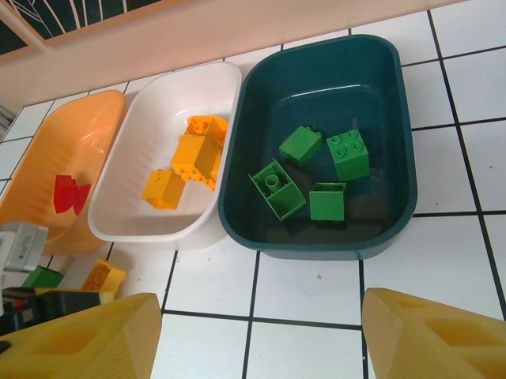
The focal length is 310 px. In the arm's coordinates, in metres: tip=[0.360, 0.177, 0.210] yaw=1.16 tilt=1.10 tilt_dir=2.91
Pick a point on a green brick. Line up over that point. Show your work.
Green brick: at (349, 150)
Where the gripper would land: (343, 368)
Offset right in the picture: about 0.042 m
Offset up in the picture: about 0.174 m
Picture right, in the arm's axes = (cos(yaw), sin(yaw)) = (cos(1.16), sin(1.16)) = (0.399, 0.917)
Picture up, in the arm's axes = (-sin(yaw), cos(yaw)) = (-0.917, 0.399)
Move = offset right * picture right + offset up * picture up = 0.042 * (0.399, 0.917) + 0.174 * (-0.917, 0.399) = (-0.143, 0.108) m
New position = tip + move = (0.360, 0.177) + (-0.143, 0.108) = (0.217, 0.285) m
Distance to move = sqrt((-0.143)^2 + 0.108^2) = 0.179 m
Lined up before moving (within 0.02 m)? 0.179 >= 0.02, so no
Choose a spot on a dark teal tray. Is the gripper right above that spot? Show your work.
Dark teal tray: at (337, 86)
Where the gripper would land: (343, 368)
Offset right in the picture: about 0.049 m
Offset up in the picture: about 0.298 m
Picture right, in the arm's axes = (cos(yaw), sin(yaw)) = (cos(1.16), sin(1.16)) = (0.399, 0.917)
Picture up, in the arm's axes = (-sin(yaw), cos(yaw)) = (-0.917, 0.399)
Move = offset right * picture right + offset up * picture up = 0.049 * (0.399, 0.917) + 0.298 * (-0.917, 0.399) = (-0.254, 0.164) m
New position = tip + move = (0.360, 0.177) + (-0.254, 0.164) = (0.106, 0.341) m
Distance to move = sqrt((-0.254)^2 + 0.164^2) = 0.302 m
Lined up (within 0.02 m)? 0.302 >= 0.02, so no
